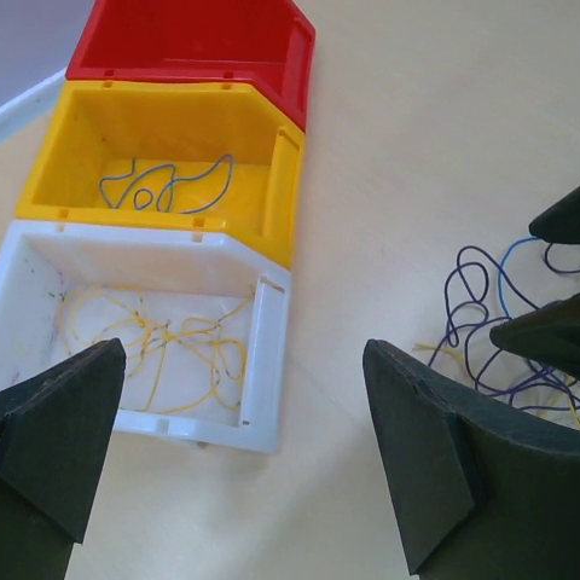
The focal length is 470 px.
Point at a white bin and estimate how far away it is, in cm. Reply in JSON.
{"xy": [65, 280], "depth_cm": 34.9}
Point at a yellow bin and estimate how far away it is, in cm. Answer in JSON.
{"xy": [199, 156], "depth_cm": 38.7}
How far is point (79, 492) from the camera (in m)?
0.12
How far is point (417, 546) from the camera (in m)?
0.10
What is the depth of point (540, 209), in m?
0.37
